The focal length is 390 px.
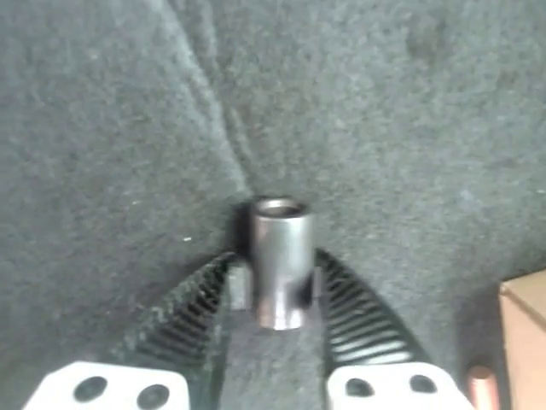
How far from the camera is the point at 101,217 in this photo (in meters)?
0.117

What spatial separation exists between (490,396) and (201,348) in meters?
0.127

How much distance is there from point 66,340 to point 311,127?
105 millimetres

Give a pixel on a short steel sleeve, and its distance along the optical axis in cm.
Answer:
[281,257], 10.8 cm

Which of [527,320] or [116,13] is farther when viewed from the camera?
[527,320]

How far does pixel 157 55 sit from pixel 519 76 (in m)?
0.105

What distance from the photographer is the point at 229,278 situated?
0.363 ft

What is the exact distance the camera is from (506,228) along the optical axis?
0.131m

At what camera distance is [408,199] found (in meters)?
0.125

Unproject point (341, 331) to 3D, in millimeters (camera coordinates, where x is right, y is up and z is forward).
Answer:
(17, -31, 92)

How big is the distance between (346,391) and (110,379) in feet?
0.151

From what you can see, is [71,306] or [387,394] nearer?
[387,394]

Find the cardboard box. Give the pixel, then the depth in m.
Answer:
(525, 334), 0.141 m

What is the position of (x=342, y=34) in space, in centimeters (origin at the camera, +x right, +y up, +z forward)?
(2.0, 4.6, 10.8)

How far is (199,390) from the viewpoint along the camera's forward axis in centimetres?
7.8

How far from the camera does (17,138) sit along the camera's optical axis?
0.356 feet

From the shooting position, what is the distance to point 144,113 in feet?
0.359

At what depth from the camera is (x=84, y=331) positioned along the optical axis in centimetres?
12.8

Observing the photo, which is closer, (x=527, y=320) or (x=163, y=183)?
(x=163, y=183)
